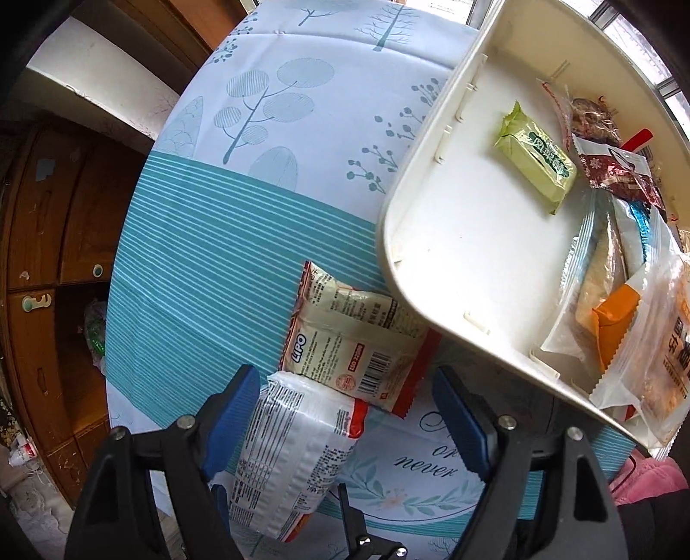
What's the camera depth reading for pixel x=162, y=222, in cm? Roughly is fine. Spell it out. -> Sixteen centimetres
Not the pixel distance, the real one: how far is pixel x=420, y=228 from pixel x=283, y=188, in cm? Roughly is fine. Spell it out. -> Eight centimetres
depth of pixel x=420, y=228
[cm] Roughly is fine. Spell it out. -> Fourteen centimetres
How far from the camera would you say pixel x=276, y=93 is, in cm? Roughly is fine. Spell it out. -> Fourteen centimetres
